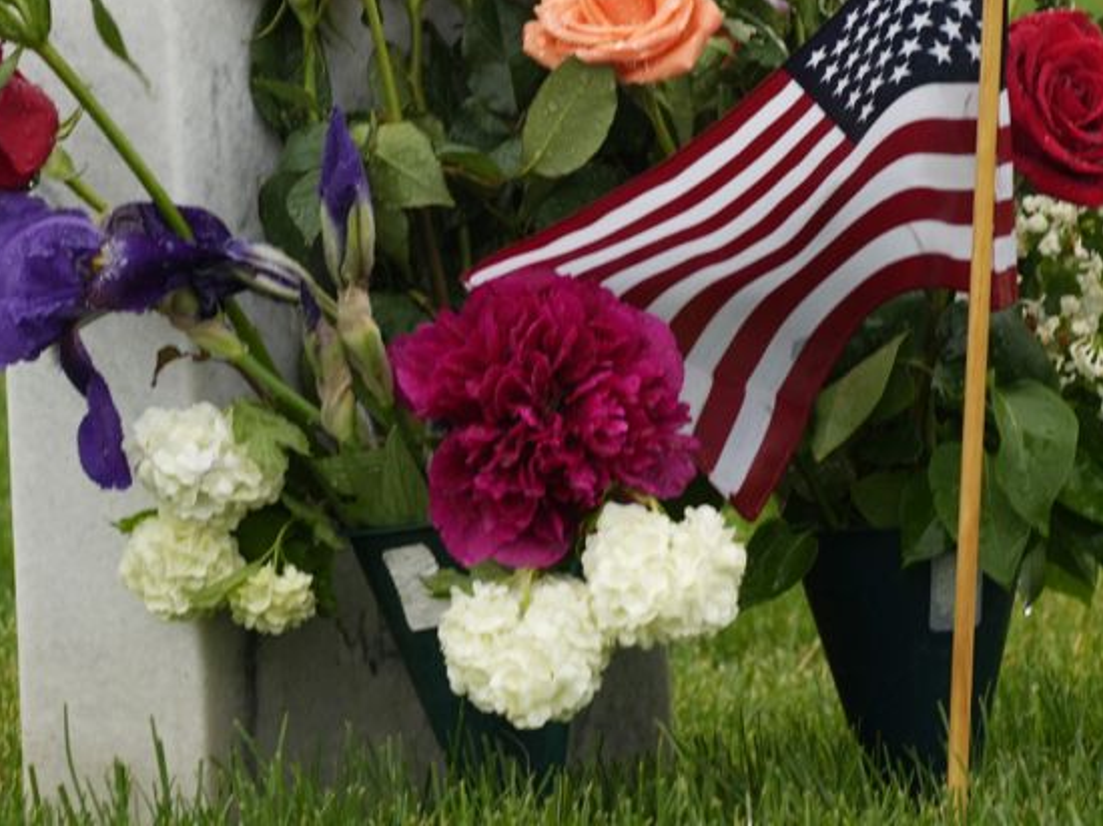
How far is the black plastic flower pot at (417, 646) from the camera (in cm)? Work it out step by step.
Edges: (364, 533), (538, 782)
Physical size ~ 31.5 cm
Size in the image = sqrt((538 - 364)**2 + (782 - 533)**2) = 304 px
Focal length ~ 7070 px
Distance = focal length * physical size / size in the image = 7070 * 31.5 / 304 = 732.6 cm
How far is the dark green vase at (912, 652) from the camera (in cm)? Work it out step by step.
Edges: (897, 534), (898, 780)
Physical size ~ 25.9 cm
Size in the image = sqrt((898 - 897)**2 + (780 - 534)**2) = 246 px
Distance = focal length * physical size / size in the image = 7070 * 25.9 / 246 = 744.4 cm
